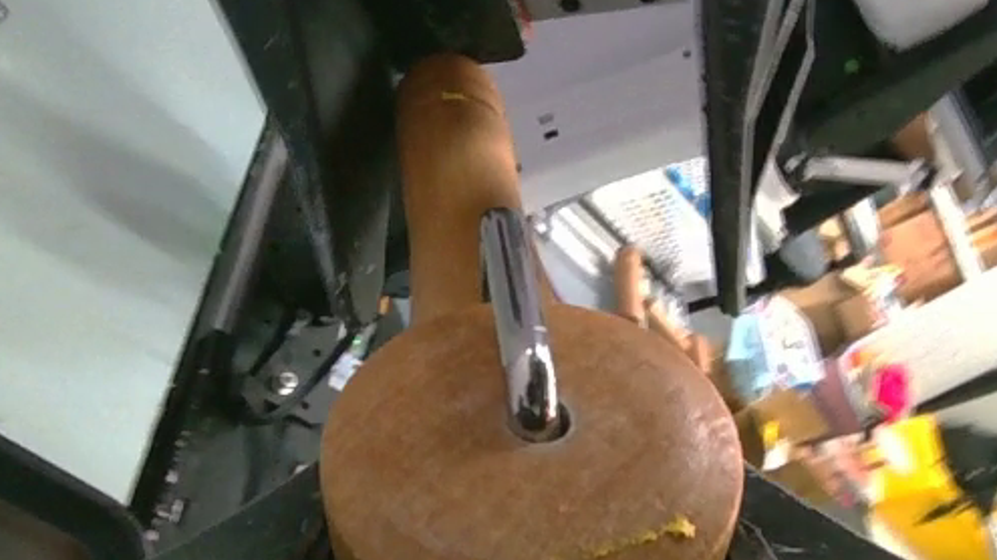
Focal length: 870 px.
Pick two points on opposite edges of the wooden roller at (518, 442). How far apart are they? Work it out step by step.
Actual size ≈ 4.0 cm
Endpoints: (339, 403), (740, 491)
Size in pixels = sqrt((740 - 339)^2 + (491 - 403)^2) = 411 px
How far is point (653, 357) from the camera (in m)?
0.095
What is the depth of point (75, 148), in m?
0.488
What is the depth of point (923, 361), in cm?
417.4
